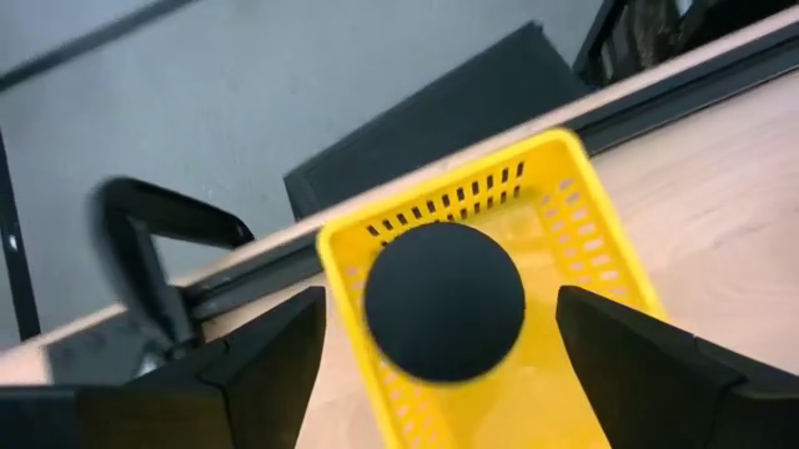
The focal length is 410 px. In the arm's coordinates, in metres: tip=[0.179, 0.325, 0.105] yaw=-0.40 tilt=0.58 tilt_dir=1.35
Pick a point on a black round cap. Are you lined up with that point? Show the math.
Black round cap: at (445, 291)
Where the gripper would land: (441, 301)
Error right in the image ≈ 0.001 m
Error up in the image ≈ 0.003 m
Image right, in the arm's axes = (cos(yaw), sin(yaw)) = (cos(-0.40), sin(-0.40)) = (0.921, -0.389)
Image up, in the arm's axes = (-sin(yaw), cos(yaw)) = (0.389, 0.921)
Move = error right * image right + error up * image up = 0.001 * (0.921, -0.389) + 0.003 * (0.389, 0.921) = (0.002, 0.002) m
New position = tip + move = (0.179, 0.325) + (0.002, 0.002) = (0.181, 0.327) m
Length of the move = sqrt(0.002^2 + 0.002^2) = 0.003 m
Lined up (within 0.02 m)? 0.003 < 0.02, so yes
